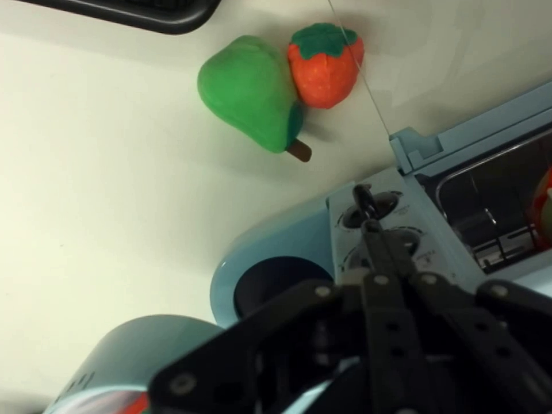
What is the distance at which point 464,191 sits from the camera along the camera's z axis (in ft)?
1.023

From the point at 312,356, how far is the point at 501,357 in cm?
5.4

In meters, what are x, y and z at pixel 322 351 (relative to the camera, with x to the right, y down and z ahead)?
(0.014, 0.042, 0.123)

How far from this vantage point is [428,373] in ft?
0.264

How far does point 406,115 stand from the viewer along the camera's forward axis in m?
0.323

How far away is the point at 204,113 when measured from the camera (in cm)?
33.9

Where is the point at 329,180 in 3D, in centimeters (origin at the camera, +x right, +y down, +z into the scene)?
(4.5, -2.2, 34.9)

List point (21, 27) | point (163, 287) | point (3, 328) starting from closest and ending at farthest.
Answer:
point (21, 27), point (163, 287), point (3, 328)

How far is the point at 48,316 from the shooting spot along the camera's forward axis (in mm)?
429

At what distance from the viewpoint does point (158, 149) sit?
35.4 centimetres

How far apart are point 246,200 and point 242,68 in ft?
0.415

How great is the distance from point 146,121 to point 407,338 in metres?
0.303

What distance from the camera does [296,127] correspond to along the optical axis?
300mm

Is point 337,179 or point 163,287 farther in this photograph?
point 163,287

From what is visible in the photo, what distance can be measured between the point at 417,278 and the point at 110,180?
12.13 inches

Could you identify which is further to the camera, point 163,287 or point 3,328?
point 3,328

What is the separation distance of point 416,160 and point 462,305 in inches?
8.09

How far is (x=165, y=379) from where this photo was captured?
3.52 inches

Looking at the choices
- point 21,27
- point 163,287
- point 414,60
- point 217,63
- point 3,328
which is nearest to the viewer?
point 217,63

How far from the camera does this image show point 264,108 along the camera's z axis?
0.900 feet

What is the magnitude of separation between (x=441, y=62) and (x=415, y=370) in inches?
11.04

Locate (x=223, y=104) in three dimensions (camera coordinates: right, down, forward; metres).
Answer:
(-0.033, -0.066, 0.274)

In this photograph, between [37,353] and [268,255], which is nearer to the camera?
[268,255]
